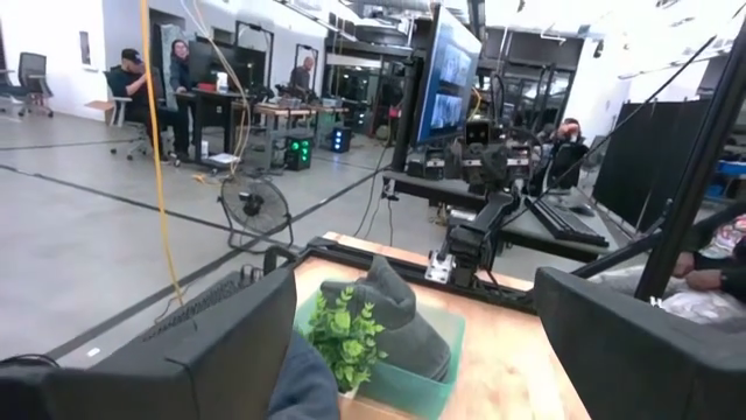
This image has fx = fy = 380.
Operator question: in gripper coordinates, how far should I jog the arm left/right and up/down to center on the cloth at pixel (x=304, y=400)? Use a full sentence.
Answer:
It's 0.08m to the left and 0.22m down in the gripper's frame.
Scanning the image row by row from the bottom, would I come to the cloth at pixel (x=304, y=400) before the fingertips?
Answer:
Yes.
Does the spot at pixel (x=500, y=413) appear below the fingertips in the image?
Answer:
Yes.
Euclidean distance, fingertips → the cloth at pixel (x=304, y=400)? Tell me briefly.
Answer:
Looks like 0.29m.
